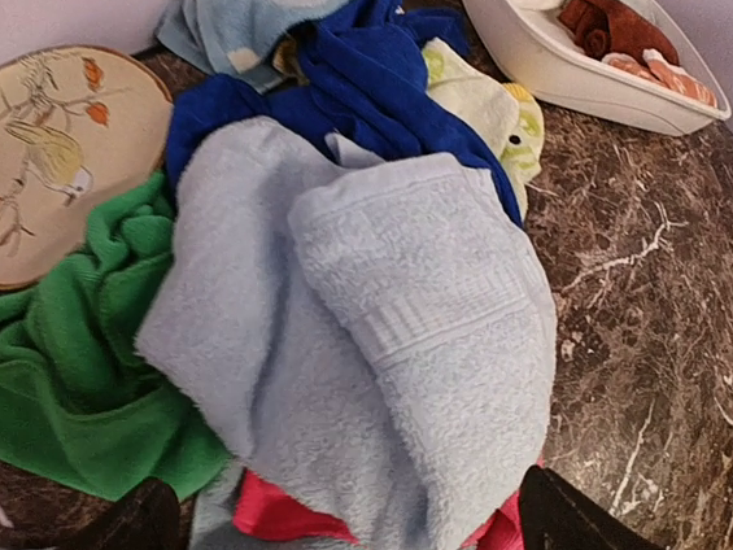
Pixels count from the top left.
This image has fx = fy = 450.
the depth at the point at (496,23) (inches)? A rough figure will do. About 14in.
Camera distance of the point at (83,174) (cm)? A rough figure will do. About 24cm.
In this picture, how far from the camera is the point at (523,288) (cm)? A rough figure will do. About 19cm.
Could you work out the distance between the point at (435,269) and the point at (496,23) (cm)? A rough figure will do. About 30cm.
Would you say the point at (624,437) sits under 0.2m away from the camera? No.
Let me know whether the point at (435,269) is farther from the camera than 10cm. Yes.
